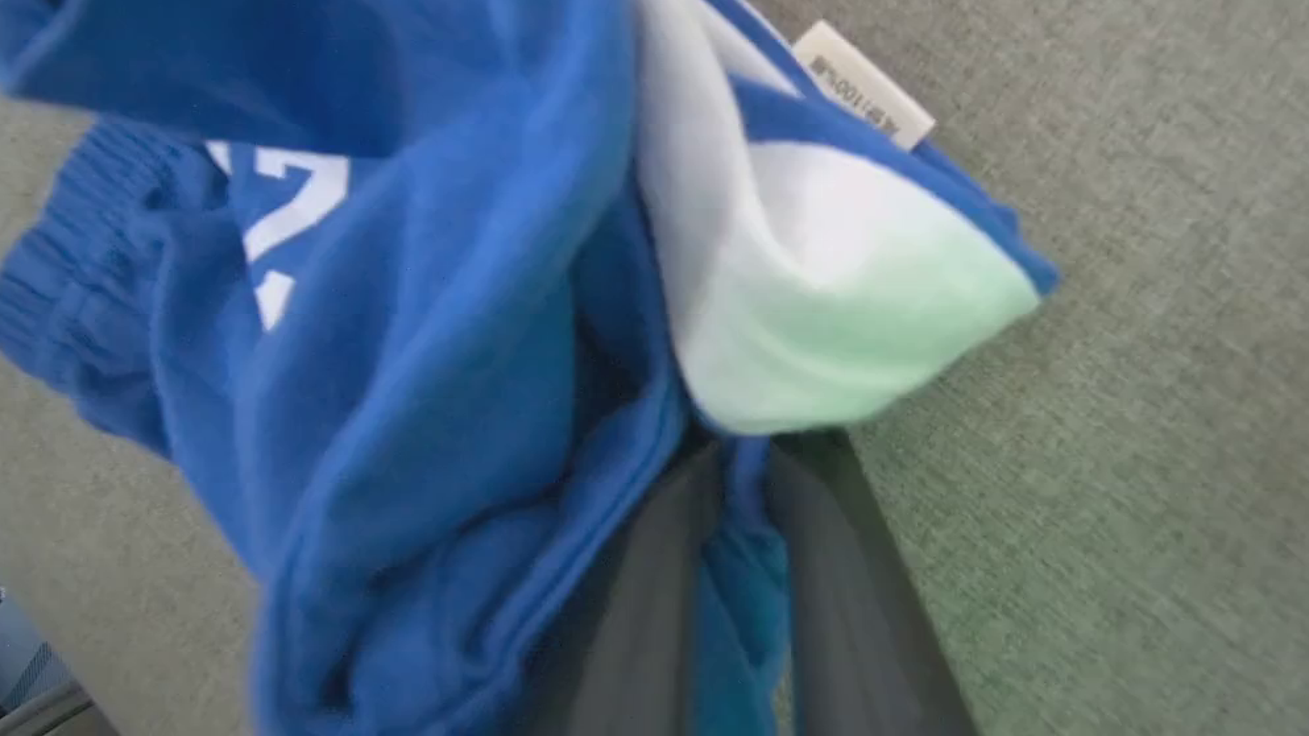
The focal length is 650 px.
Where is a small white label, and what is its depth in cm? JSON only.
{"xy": [864, 83], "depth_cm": 12.5}
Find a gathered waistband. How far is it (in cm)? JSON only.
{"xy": [63, 275], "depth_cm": 10.7}
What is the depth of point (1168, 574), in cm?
11.1
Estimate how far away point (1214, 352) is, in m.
0.115
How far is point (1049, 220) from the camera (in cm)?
12.2
